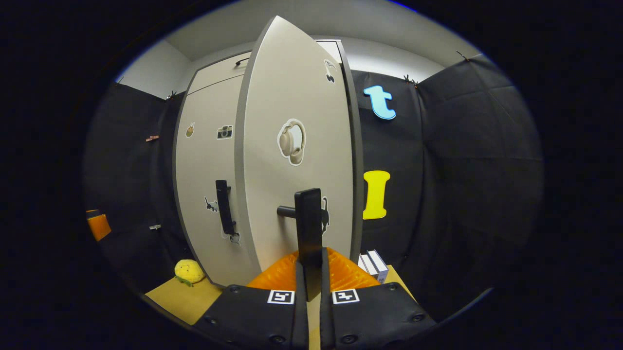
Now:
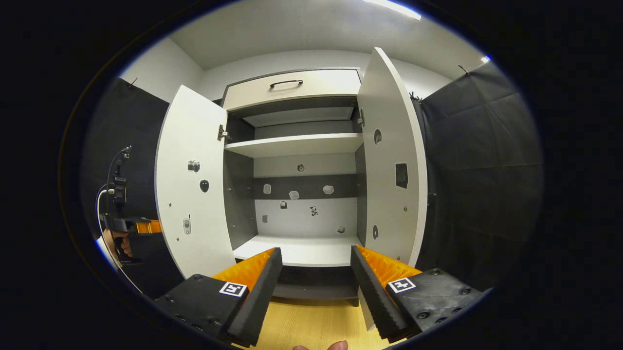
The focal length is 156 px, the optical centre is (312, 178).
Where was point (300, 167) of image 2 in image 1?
hidden
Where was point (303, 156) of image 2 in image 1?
hidden
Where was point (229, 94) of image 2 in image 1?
[196, 78]
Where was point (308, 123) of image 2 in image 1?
hidden
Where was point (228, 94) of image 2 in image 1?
[195, 78]
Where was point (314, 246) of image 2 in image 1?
hidden
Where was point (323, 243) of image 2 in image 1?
hidden
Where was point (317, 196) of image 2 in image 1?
hidden
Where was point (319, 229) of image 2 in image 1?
hidden
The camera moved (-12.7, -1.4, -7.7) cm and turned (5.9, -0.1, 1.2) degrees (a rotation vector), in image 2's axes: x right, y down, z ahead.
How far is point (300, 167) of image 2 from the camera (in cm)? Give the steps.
Match in image 1: hidden, so can't triangulate
Depth by eye ~ 76.0 cm
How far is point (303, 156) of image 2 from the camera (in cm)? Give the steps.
Match in image 1: hidden, so can't triangulate
Depth by eye ~ 75.9 cm
